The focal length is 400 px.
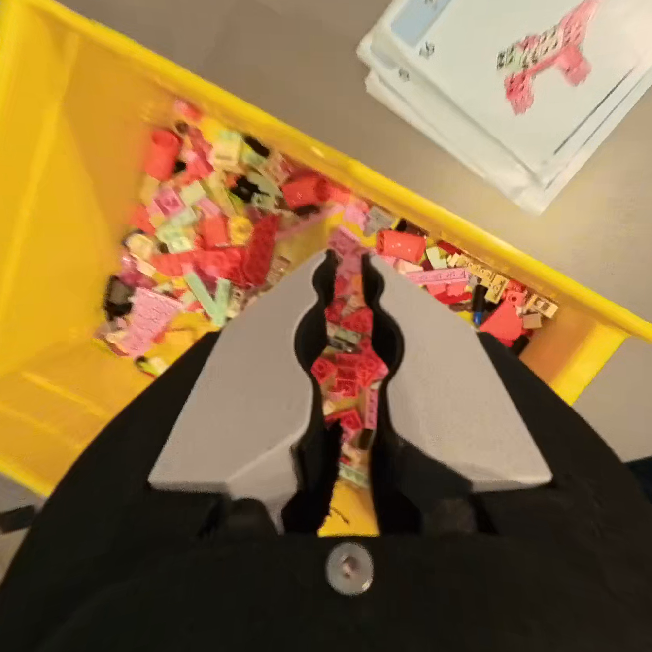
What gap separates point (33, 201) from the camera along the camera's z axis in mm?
199

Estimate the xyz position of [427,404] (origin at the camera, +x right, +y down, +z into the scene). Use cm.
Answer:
(2.0, 1.5, 7.8)

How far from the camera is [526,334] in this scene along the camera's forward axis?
23.9 cm

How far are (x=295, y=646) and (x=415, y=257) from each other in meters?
0.20

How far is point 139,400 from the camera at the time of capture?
3.23 inches

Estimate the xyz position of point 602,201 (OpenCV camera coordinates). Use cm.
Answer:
(15.9, -7.2, 21.1)

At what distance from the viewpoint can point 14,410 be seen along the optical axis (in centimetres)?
23.9

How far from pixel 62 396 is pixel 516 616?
278 mm

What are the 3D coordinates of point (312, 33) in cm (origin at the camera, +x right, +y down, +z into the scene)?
(-0.6, -16.8, 21.6)

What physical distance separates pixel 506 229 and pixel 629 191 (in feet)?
0.23

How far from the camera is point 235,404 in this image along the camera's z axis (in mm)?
80

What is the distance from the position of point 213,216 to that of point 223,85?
0.08 m

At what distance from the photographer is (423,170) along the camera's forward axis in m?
0.23

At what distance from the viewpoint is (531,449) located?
2.70 inches

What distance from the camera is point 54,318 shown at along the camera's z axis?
0.26 m

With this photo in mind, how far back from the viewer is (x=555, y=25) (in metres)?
0.19
